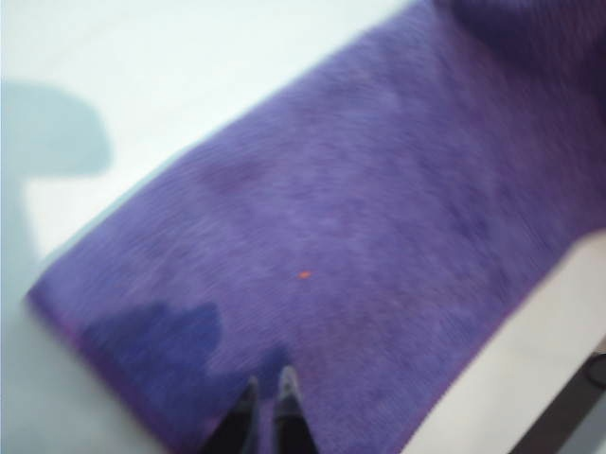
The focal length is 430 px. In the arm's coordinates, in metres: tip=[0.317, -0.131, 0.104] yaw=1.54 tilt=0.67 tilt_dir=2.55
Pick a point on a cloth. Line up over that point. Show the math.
Cloth: at (360, 227)
Going straight down, the gripper lands at: (215, 342)
Offset right in the picture ~ 0.058 m
Offset up in the picture ~ 0.043 m
Picture right, in the arm's axes = (cos(yaw), sin(yaw)) = (cos(1.54), sin(1.54)) = (0.031, 1.000)
Picture up, in the arm's axes = (-sin(yaw), cos(yaw)) = (-1.000, 0.031)
Move = offset right * picture right + offset up * picture up = 0.058 * (0.031, 1.000) + 0.043 * (-1.000, 0.031) = (-0.041, 0.059) m
Target = tip + move = (0.317, -0.131) + (-0.041, 0.059) = (0.276, -0.072) m
Length of the move = sqrt((-0.041)**2 + 0.059**2) = 0.072 m
Lined up before the move (within 0.02 m)? 0.072 >= 0.02, so no
